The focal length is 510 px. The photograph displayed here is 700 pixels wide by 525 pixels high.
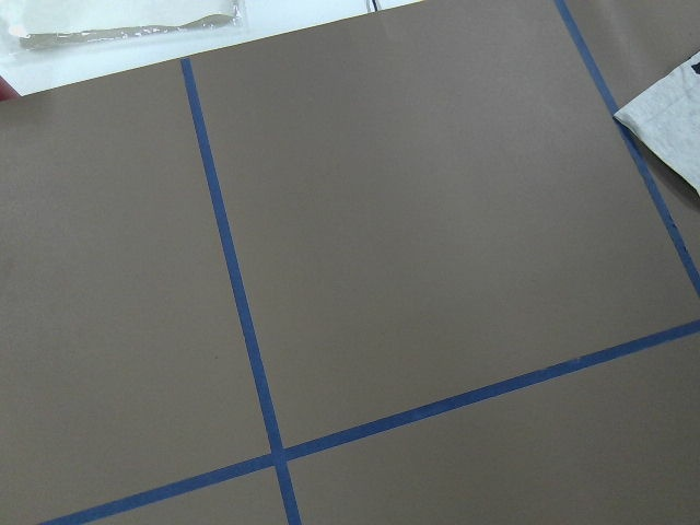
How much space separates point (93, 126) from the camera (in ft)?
1.64

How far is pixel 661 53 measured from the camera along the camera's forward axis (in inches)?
20.85

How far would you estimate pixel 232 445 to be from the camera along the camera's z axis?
41.9 centimetres

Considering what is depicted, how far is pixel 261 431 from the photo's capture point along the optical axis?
0.42 metres

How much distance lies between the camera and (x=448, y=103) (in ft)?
1.67

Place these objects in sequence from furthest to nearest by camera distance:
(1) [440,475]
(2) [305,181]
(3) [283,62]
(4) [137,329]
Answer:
1. (3) [283,62]
2. (2) [305,181]
3. (4) [137,329]
4. (1) [440,475]

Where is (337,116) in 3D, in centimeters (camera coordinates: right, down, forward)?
(-1.3, -14.8, 50.4)

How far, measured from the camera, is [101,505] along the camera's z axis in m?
0.41

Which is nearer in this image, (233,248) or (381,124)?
(233,248)

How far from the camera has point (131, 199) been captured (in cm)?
47.8

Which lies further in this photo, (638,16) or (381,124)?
(638,16)

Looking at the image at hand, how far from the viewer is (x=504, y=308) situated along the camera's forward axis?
0.45m

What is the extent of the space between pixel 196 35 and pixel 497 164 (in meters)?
0.42

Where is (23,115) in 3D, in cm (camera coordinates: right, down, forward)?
(-32.4, -14.9, 50.1)

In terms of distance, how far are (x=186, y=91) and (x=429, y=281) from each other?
12.06 inches

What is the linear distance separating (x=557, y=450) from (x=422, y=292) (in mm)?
170

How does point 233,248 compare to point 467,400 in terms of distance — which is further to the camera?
point 233,248

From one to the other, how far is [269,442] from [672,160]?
1.506ft

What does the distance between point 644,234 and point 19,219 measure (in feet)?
1.91

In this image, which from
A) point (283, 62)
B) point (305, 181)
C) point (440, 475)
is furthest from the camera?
point (283, 62)

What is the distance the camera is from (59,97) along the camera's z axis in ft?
1.67

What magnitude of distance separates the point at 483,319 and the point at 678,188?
9.22 inches

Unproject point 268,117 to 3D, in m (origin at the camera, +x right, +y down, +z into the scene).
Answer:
(-0.081, -0.146, 0.503)
